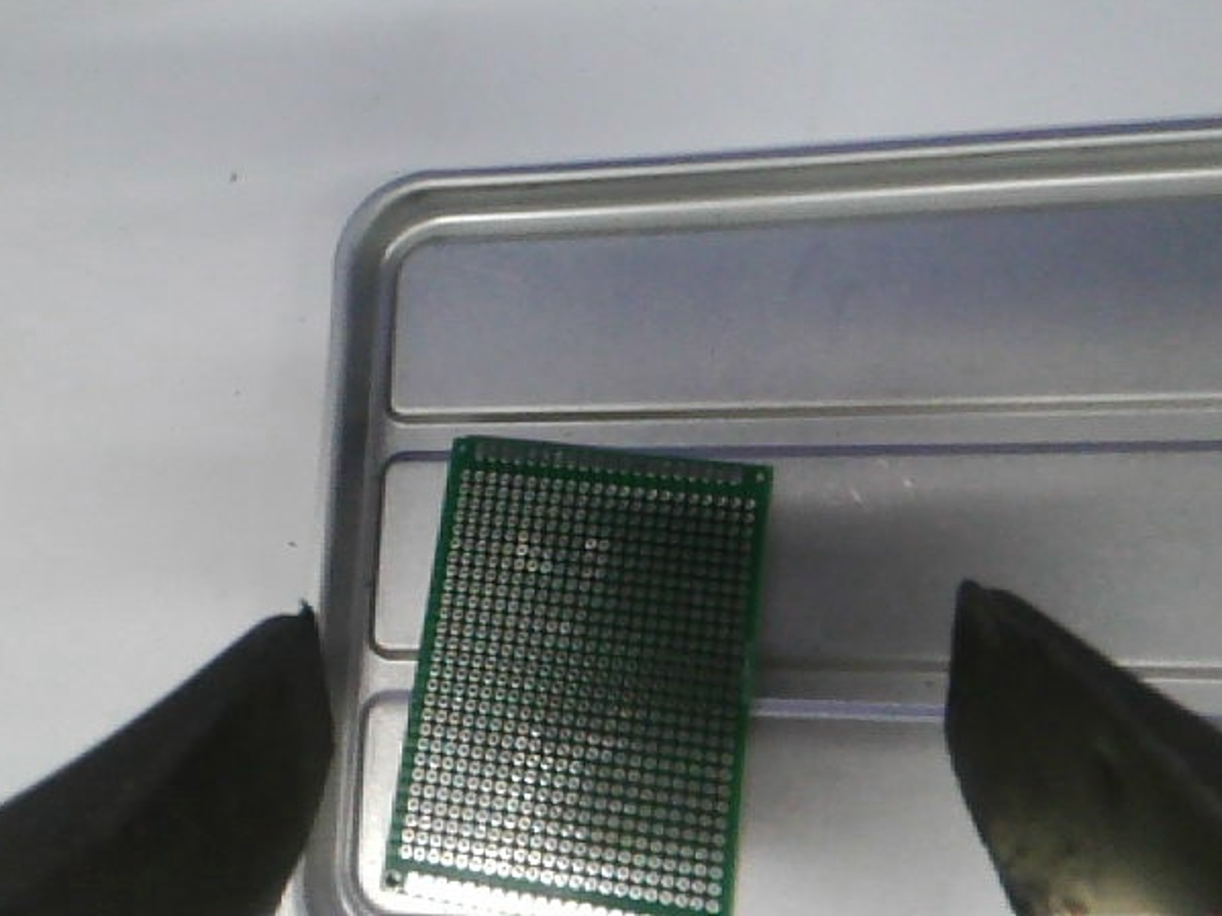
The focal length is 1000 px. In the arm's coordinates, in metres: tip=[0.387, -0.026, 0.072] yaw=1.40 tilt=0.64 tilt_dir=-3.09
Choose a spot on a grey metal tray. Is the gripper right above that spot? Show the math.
Grey metal tray: pixel (994, 353)
Where the gripper would land: (700, 674)
Error right in the image: about 0.055 m
Error up in the image: about 0.054 m
Image right, in the arm's axes = (cos(yaw), sin(yaw)) = (cos(1.40), sin(1.40)) = (0.170, 0.985)
Image up, in the arm's axes = (-sin(yaw), cos(yaw)) = (-0.985, 0.170)
Move = error right * image right + error up * image up = 0.055 * (0.170, 0.985) + 0.054 * (-0.985, 0.170) = (-0.044, 0.063) m
Target = tip + move = (0.387, -0.026) + (-0.044, 0.063) = (0.343, 0.037) m
Distance to move = sqrt((-0.044)^2 + 0.063^2) = 0.077 m
Lined up (within 0.02 m)? 0.077 >= 0.02, so no
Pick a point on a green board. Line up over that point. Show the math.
Green board: pixel (580, 696)
Where the gripper would land: (700, 674)
Error right in the image: about -0.022 m
Error up in the image: about -0.004 m
Image right, in the arm's axes = (cos(yaw), sin(yaw)) = (cos(1.40), sin(1.40)) = (0.170, 0.985)
Image up, in the arm's axes = (-sin(yaw), cos(yaw)) = (-0.985, 0.170)
Move = error right * image right + error up * image up = -0.022 * (0.170, 0.985) + (-0.004) * (-0.985, 0.170) = (0.000, -0.022) m
Target = tip + move = (0.387, -0.026) + (0.000, -0.022) = (0.387, -0.048) m
Distance to move = sqrt(0.000^2 + (-0.022)^2) = 0.022 m
Already lined up (within 0.02 m)? 0.022 >= 0.02, so no
